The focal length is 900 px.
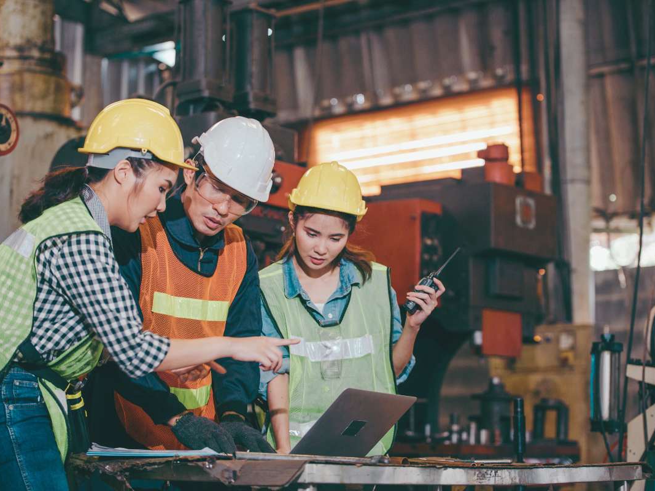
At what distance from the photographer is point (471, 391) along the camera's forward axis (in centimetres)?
587

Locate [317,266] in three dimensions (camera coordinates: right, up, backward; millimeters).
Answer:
(-30, -64, -2731)

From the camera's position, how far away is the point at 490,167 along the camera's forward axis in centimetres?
466

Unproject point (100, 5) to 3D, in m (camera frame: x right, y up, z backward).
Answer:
(-1.81, 1.91, -7.16)

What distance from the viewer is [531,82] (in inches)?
244

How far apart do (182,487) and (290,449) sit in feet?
1.09

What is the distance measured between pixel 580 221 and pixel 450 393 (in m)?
1.41

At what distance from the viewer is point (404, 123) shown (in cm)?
671

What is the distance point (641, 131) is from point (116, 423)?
4622mm

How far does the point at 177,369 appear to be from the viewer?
1.95 meters

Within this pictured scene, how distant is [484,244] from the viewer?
4415 mm

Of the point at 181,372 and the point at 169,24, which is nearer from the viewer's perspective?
the point at 181,372

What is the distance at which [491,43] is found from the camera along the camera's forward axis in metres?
6.44

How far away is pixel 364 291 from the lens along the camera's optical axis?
109 inches

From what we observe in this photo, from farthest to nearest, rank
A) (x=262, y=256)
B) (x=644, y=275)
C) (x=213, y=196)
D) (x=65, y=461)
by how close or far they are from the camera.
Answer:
(x=644, y=275) > (x=262, y=256) > (x=213, y=196) > (x=65, y=461)

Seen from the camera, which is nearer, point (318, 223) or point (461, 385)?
point (318, 223)

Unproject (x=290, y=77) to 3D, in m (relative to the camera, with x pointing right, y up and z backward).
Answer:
(-0.31, 1.38, -7.40)

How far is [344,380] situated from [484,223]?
6.55 feet

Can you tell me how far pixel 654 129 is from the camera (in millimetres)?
5927

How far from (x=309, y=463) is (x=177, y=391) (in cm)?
86

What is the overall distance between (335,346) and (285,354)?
0.50 ft

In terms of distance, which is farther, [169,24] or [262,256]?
[169,24]

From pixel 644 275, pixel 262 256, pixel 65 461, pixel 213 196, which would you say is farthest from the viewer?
pixel 644 275
